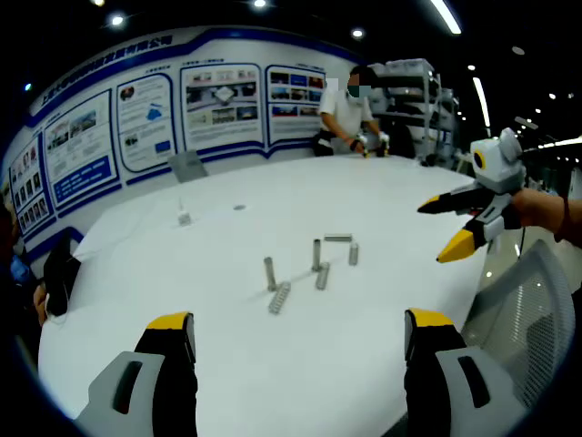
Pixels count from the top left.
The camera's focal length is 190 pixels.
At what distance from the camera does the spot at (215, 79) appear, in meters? roughly 1.562m
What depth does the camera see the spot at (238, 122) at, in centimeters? roughly 196.4cm
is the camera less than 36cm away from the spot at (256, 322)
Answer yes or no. yes
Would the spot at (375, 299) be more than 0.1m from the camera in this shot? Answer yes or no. yes
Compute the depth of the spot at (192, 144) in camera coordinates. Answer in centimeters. roughly 178.1cm
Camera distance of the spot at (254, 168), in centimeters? roughly 107.3cm
